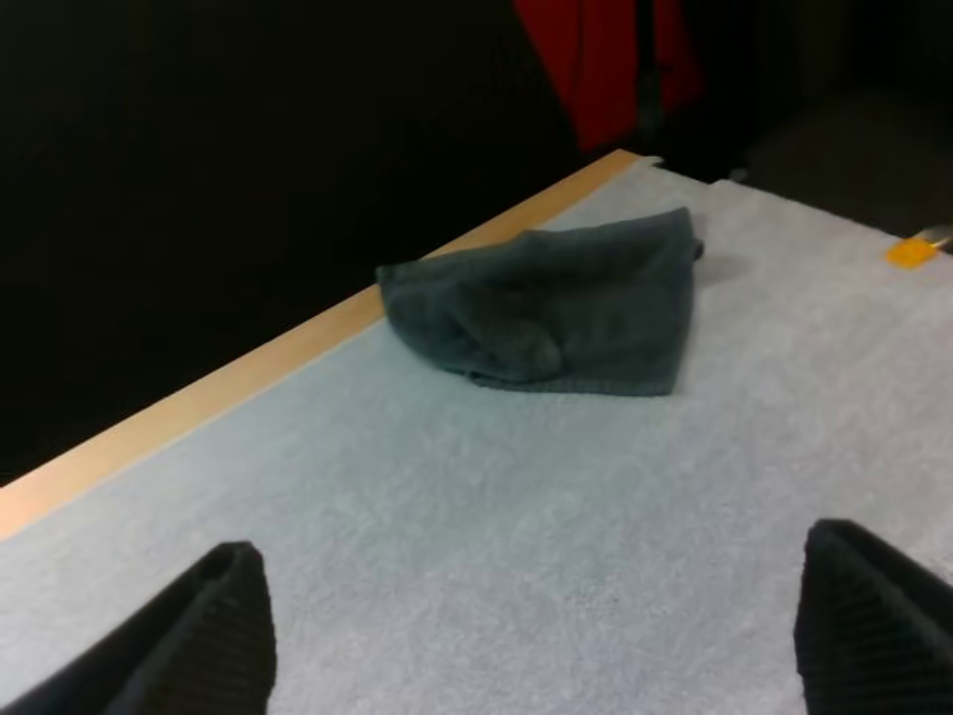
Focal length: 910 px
<question>How wide does the dark grey-green cloth seen at [584, 309] measure?</question>
<answer>About 0.225 meters</answer>
<question>What is the depth value of the dark grey-green cloth seen at [584, 309]?</question>
<answer>About 0.689 meters</answer>
